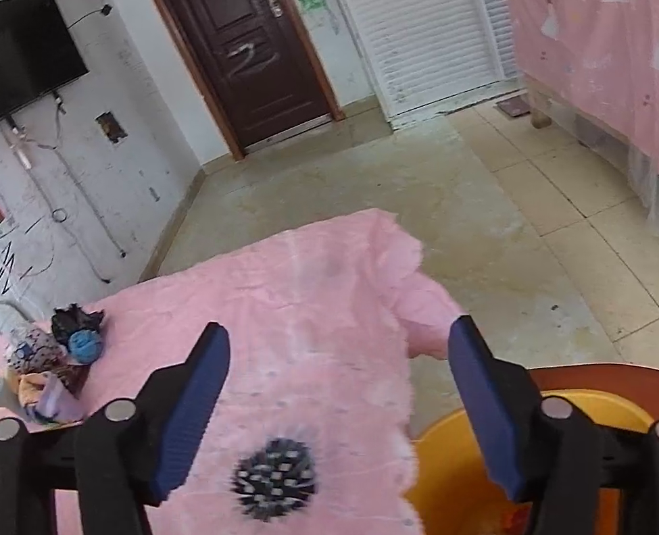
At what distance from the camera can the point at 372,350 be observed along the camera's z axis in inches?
9.99

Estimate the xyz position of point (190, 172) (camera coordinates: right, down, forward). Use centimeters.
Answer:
(-103.5, -68.7, 289.3)

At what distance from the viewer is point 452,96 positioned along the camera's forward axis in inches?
89.06

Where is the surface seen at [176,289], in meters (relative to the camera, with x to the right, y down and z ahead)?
(-0.148, 0.023, 0.381)

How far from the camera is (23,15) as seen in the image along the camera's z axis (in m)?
1.295

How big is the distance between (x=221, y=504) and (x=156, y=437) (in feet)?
0.503

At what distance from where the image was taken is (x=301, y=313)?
287mm

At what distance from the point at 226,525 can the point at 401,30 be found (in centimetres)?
239.0

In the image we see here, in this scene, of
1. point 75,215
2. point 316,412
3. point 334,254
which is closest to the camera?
point 316,412

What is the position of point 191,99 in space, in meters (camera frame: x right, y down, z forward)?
(-1.035, -1.227, 2.778)

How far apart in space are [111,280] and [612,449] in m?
2.041

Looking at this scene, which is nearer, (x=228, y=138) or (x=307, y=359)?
(x=307, y=359)

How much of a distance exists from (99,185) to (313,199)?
1128 millimetres

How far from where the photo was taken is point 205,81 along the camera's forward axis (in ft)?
8.894

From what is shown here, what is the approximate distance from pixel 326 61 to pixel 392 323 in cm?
281.4

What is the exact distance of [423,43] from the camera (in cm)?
206.7

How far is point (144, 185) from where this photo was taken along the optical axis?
227.1 centimetres

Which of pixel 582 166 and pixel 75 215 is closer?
pixel 582 166

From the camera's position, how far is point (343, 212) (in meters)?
1.894

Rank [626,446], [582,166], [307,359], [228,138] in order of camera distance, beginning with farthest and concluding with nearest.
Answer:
[228,138] → [582,166] → [307,359] → [626,446]

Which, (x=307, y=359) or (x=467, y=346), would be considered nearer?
(x=467, y=346)

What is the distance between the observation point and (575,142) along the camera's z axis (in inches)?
61.52

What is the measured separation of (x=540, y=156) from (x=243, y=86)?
213.0 cm
